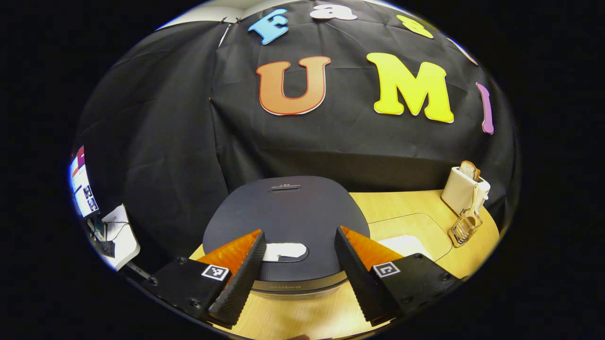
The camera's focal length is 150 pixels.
<question>Pick the farther one: the spot at pixel (318, 76) or the closed rice cooker at (283, 212).</question>
<answer>spot at pixel (318, 76)</answer>
<question>does the spot at pixel (229, 73) exceed 110 cm in distance from the camera</question>
<answer>No.</answer>
<question>depth of the spot at pixel (235, 147)
(Unit: centimetres) Just the number.</question>
<answer>68.0</answer>
<question>how far is the spot at pixel (229, 73) from the closed rice cooker at (283, 212) in real life
(Unit: centimetres) Just the number.</question>
<answer>76.8</answer>
<question>how far away is the spot at pixel (323, 224) from the camera in this shot
(Unit: centimetres) Just the number.</question>
<answer>16.3</answer>
<question>how about the spot at pixel (358, 146), is it farther than 120 cm from the camera</question>
<answer>No.</answer>
<question>Is the spot at pixel (233, 213) less than 45 cm away from where the picture was taken?</question>
<answer>Yes.</answer>
